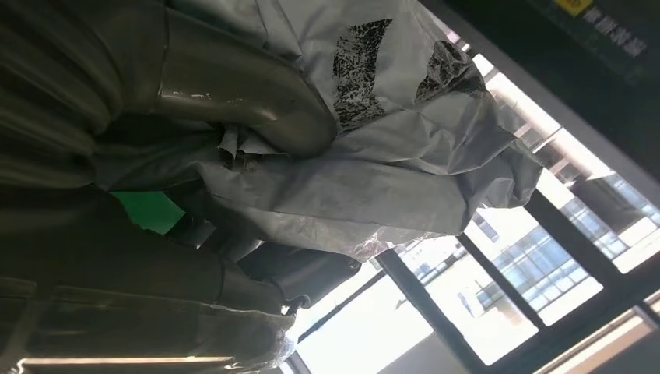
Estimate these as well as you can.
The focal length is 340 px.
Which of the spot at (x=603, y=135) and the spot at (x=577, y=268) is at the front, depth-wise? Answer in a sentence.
Of the spot at (x=603, y=135) and the spot at (x=577, y=268), the lower depth value goes to the spot at (x=603, y=135).

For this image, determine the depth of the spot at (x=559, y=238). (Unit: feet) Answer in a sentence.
Looking through the camera, the spot at (x=559, y=238) is about 8.6 ft away.

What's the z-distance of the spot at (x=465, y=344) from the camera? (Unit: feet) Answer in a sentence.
The spot at (x=465, y=344) is at a depth of 8.7 ft.

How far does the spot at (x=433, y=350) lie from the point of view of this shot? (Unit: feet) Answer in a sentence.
From the look of it, the spot at (x=433, y=350) is 9.1 ft from the camera.

